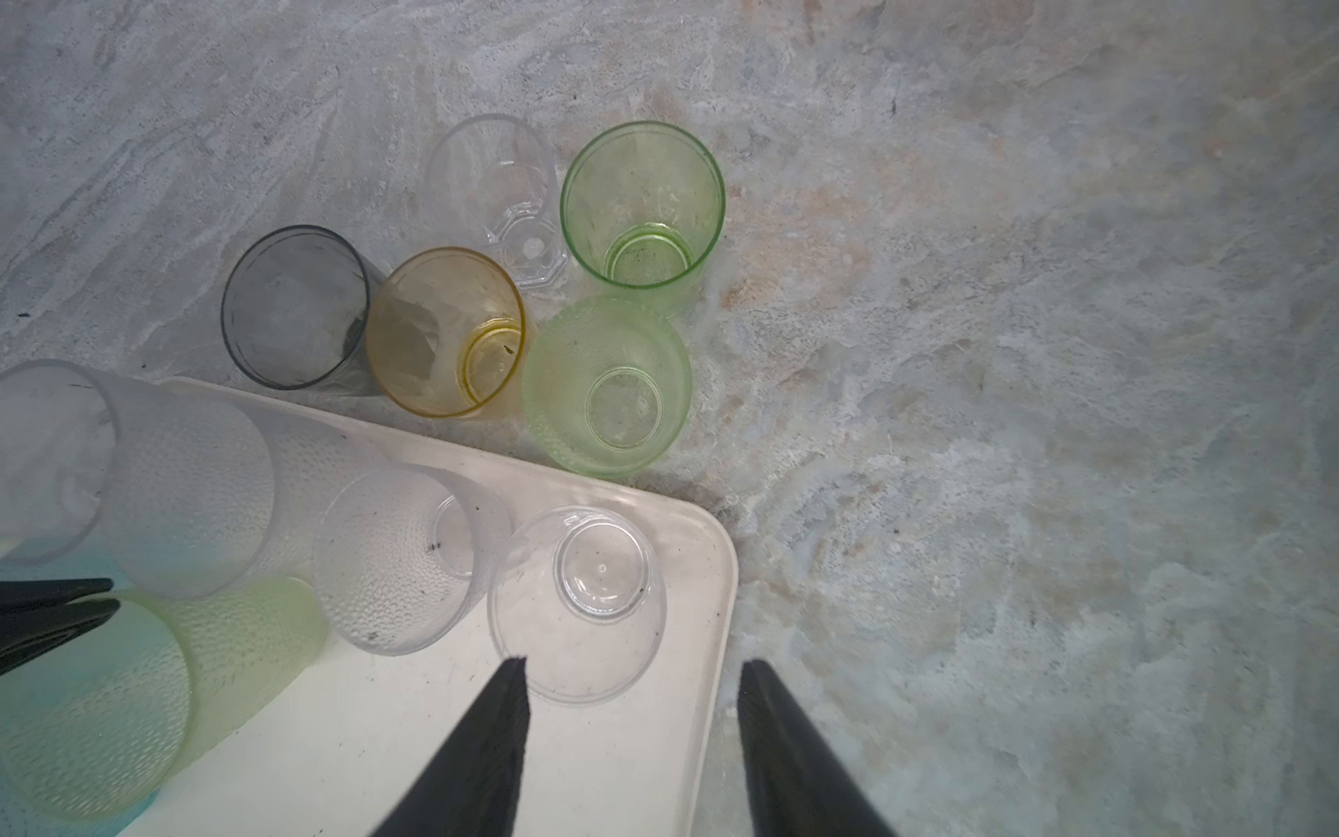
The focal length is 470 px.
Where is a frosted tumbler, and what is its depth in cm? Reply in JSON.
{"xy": [415, 527], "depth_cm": 19.7}
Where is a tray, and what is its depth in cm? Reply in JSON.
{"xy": [323, 762], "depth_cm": 27.0}
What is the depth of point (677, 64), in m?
0.301
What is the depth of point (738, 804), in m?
0.251
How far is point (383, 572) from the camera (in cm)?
19.6
